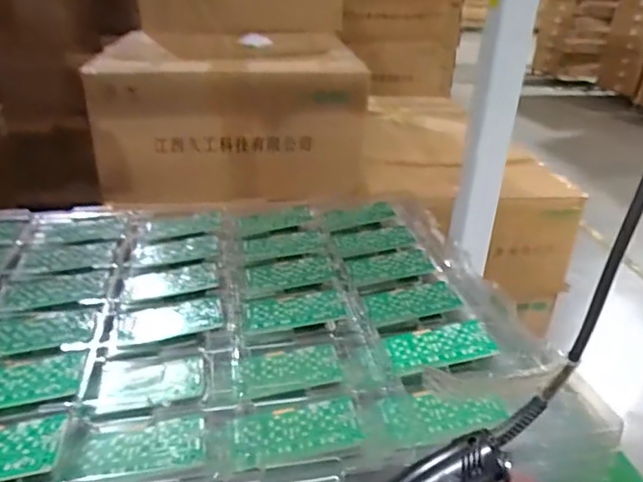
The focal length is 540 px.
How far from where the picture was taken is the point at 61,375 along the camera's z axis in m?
0.420

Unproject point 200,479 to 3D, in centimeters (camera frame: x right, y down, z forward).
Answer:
(-7.9, 15.6, 35.2)

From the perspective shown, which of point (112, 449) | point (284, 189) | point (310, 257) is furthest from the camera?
point (284, 189)

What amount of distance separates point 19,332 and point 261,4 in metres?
1.118

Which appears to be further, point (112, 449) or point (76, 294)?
point (76, 294)

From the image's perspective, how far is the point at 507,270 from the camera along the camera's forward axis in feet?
4.408

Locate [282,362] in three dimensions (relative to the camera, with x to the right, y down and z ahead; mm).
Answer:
(-34, 106, 468)

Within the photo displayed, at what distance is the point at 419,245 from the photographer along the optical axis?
2.093ft

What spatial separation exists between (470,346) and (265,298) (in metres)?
0.199

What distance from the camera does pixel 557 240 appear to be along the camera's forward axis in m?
1.337

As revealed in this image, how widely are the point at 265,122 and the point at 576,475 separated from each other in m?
0.830

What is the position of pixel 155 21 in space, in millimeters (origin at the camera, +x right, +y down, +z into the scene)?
(-379, -501, 1228)

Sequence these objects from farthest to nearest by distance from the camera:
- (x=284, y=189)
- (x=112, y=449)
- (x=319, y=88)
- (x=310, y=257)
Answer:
(x=284, y=189), (x=319, y=88), (x=310, y=257), (x=112, y=449)

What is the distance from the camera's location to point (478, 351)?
0.463 meters

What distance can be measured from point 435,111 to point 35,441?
1.839 metres

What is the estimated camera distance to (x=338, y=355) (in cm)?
47.6

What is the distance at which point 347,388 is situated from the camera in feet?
1.445

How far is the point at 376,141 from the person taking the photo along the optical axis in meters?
1.648

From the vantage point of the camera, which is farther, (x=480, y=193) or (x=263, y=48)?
(x=263, y=48)

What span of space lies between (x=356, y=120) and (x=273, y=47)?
0.411 meters

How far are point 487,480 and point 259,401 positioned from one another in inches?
7.15

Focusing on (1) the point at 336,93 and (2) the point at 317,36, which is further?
(2) the point at 317,36

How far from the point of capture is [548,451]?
1.297 feet
